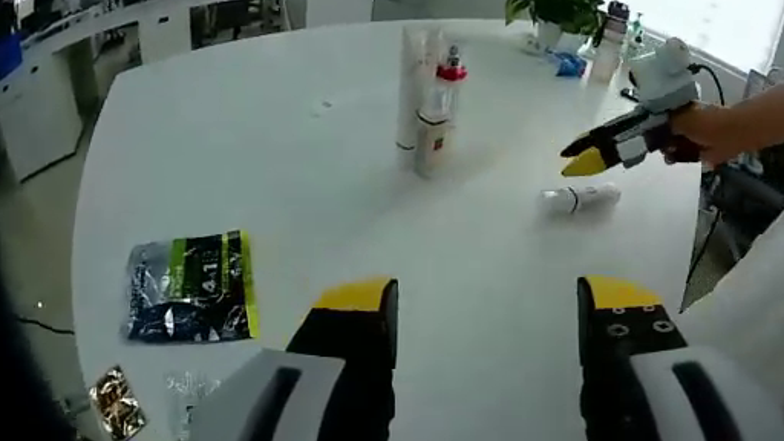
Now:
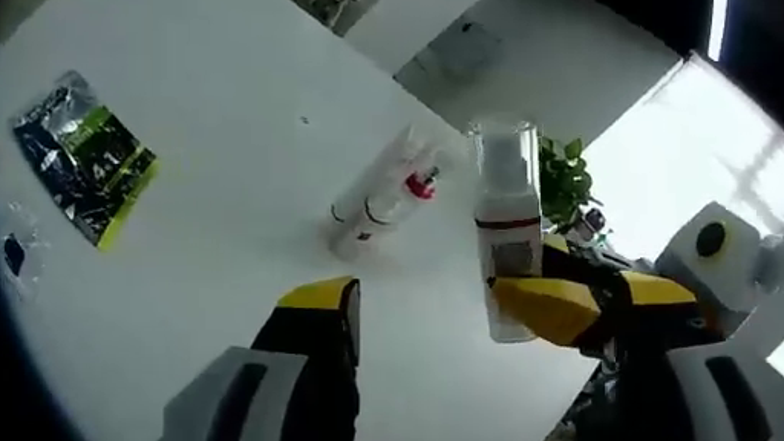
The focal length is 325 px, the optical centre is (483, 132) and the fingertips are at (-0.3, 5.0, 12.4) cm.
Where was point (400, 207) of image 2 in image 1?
[447, 98]
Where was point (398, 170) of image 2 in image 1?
[422, 72]
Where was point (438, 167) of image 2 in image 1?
[454, 45]
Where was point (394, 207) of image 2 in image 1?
[443, 102]
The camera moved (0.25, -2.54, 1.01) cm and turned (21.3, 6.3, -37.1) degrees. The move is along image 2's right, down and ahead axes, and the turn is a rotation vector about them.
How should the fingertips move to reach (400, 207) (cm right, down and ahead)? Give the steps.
In image 1: (447, 98)
Lens distortion: too large to triangulate
Depth by eye ≈ 34.8 cm
Right of the camera ≈ -9.2 cm
Down from the camera ≈ 8.4 cm
Offset = (right, down, depth) - fingertips = (-9.2, 8.4, 34.8) - (-0.3, 5.0, 12.4) = (-8.9, 3.4, 22.4) cm
Is that point where the fingertips would close? no
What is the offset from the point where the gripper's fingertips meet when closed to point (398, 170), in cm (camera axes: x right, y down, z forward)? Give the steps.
In image 1: (422, 72)
Lens distortion: too large to triangulate
Depth by eye ≈ 34.9 cm
Right of the camera ≈ -9.3 cm
Down from the camera ≈ 4.3 cm
Offset = (right, down, depth) - fingertips = (-9.3, 4.3, 34.9) - (-0.3, 5.0, 12.4) = (-9.0, -0.7, 22.5) cm
Is that point where the fingertips would close? no
